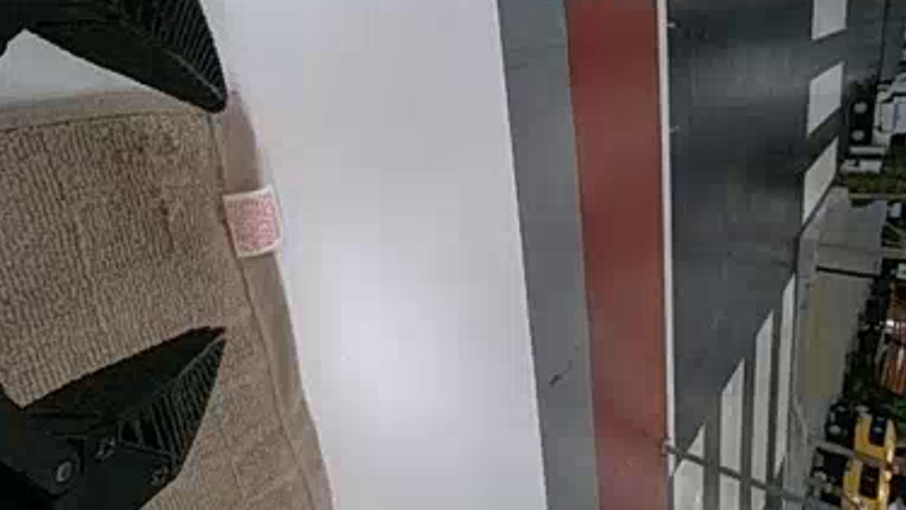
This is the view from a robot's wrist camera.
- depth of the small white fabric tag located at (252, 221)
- 216 mm
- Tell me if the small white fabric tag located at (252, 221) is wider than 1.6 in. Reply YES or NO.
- NO
